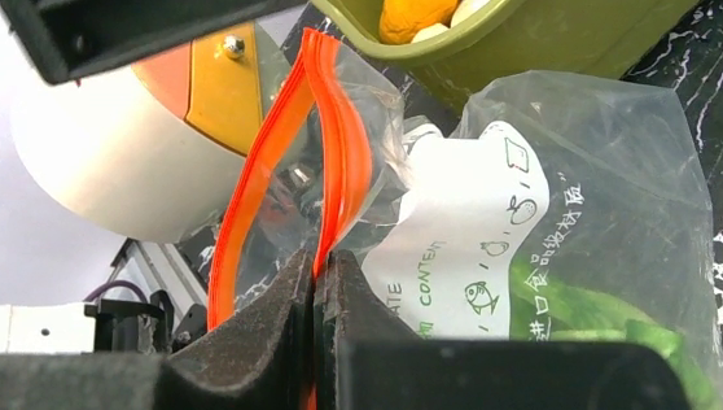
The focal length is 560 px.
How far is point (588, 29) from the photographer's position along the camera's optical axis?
0.334 metres

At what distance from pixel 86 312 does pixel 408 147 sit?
40.3 cm

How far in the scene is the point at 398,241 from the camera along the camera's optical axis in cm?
15.1

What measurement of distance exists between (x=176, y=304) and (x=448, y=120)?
0.398 m

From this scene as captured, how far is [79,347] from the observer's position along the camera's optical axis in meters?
0.447

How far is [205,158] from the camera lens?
1.577 feet

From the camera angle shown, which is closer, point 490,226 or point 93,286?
point 490,226

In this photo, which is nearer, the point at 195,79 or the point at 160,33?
the point at 160,33

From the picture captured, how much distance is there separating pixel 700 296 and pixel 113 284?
708 millimetres

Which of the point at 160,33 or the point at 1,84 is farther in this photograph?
the point at 1,84

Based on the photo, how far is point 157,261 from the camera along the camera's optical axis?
2.421 ft

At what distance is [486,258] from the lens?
166 mm

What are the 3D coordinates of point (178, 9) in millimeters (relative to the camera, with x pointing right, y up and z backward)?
(-58, 62, -175)

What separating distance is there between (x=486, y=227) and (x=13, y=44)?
653 mm

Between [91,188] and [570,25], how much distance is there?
40.7cm

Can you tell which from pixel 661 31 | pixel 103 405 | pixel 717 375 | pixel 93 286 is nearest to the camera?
pixel 103 405

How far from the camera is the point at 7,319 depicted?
0.424 metres

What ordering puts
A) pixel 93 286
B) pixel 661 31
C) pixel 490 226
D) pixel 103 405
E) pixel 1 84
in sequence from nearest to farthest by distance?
pixel 103 405
pixel 490 226
pixel 661 31
pixel 1 84
pixel 93 286

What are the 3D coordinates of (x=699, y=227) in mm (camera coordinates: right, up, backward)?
(200, -13, -335)

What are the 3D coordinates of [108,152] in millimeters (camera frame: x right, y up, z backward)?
(-214, 44, -468)

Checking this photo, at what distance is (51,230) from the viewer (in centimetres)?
73.1

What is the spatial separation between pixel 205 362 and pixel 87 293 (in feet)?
2.699

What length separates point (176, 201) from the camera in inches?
20.59
